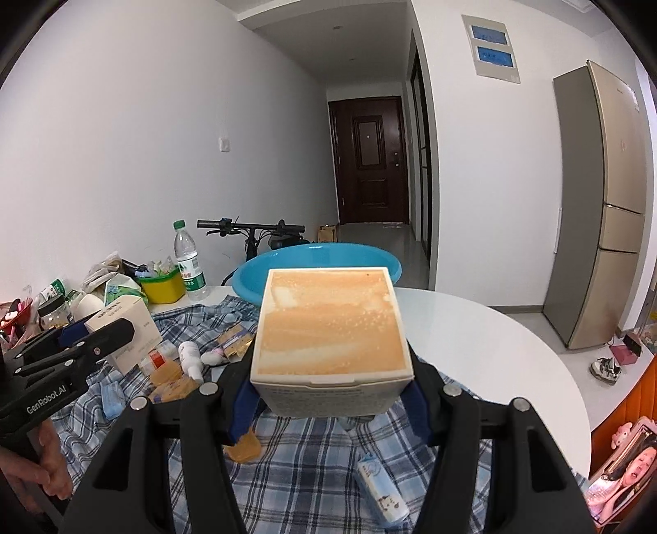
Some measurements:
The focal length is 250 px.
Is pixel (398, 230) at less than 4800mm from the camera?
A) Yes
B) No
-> A)
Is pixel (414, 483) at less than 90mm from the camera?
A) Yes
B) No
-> B)
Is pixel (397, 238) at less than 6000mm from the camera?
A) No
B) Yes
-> B)
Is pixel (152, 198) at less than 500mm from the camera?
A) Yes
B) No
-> B)
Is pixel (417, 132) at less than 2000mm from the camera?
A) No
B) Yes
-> A)
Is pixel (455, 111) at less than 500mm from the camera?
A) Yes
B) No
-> B)
